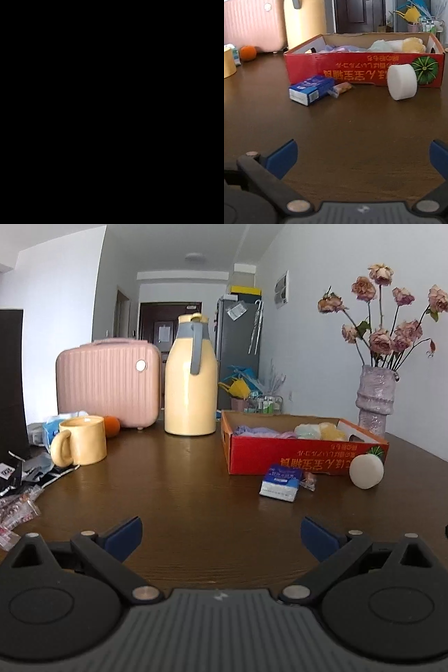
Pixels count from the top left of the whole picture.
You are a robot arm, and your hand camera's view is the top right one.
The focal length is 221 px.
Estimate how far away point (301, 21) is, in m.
0.63
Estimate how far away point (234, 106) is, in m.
0.38
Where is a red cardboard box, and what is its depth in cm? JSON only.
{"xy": [363, 68], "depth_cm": 41.4}
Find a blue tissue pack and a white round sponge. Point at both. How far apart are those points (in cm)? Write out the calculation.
Blue tissue pack: pixel (311, 89), depth ~ 37.2 cm
White round sponge: pixel (402, 82), depth ~ 34.2 cm
Offset in the image plane ~ 15.1 cm
Depth offset = 37.2 - 34.2 = 3.0 cm
Straight-line distance = sqrt(offset in the image plane**2 + depth offset**2) = sqrt(15.1**2 + 3.0**2) = 15.4 cm
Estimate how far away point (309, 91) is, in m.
0.36
